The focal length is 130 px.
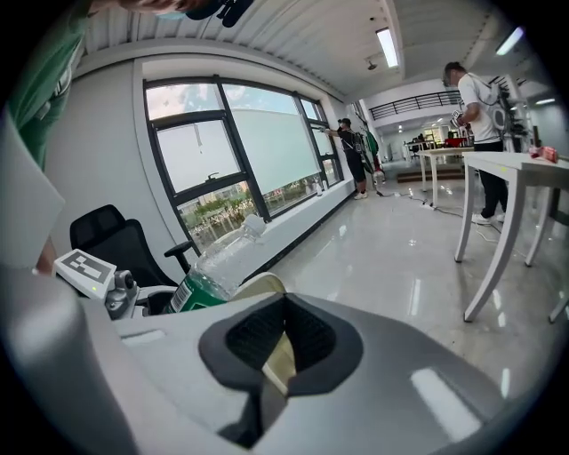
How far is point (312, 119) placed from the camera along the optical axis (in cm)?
242.7

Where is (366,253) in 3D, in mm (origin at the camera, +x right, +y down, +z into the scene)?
(741, 249, 1119)

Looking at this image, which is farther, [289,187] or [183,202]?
[289,187]

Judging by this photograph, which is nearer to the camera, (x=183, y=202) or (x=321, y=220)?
(x=183, y=202)

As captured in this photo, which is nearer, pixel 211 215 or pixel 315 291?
pixel 315 291

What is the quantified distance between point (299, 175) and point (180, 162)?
1.75 m

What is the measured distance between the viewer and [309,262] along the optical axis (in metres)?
1.32

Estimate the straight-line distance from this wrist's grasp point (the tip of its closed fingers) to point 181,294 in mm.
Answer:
113

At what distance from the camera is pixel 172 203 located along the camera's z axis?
1.03 metres

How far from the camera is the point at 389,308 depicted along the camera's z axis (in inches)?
23.60

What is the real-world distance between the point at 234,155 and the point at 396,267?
1958 mm

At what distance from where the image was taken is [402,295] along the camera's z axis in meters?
0.63

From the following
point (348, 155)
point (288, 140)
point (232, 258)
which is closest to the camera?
point (232, 258)

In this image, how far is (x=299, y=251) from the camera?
1.60 meters

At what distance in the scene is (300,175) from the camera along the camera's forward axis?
7.457 ft

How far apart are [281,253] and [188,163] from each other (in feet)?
4.60

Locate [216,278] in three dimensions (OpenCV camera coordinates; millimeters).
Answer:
(-79, 59, 138)

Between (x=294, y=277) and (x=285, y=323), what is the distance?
1164 mm

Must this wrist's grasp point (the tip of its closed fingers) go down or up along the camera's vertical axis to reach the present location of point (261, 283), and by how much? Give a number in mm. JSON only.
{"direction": "down", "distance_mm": 91}

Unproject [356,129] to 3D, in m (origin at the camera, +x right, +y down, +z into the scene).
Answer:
(1.552, -2.160, 2.407)

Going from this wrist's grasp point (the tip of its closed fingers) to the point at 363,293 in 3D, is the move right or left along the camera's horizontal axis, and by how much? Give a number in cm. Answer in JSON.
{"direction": "right", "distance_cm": 52.4}

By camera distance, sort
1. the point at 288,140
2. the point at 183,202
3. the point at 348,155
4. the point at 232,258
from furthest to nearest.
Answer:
the point at 348,155 → the point at 288,140 → the point at 183,202 → the point at 232,258

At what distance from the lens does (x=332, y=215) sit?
229.1 centimetres

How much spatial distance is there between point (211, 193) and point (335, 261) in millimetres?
1443

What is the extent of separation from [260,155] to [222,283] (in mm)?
1885

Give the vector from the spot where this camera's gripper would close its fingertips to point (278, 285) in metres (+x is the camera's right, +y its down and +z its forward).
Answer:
(-0.013, 0.113, 0.254)

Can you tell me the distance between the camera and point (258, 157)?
1675mm
